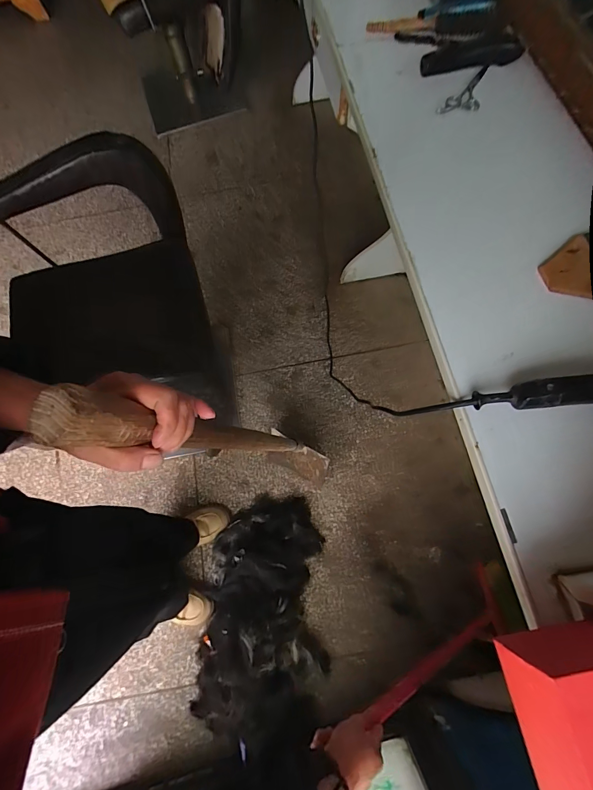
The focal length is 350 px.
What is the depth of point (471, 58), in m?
0.626
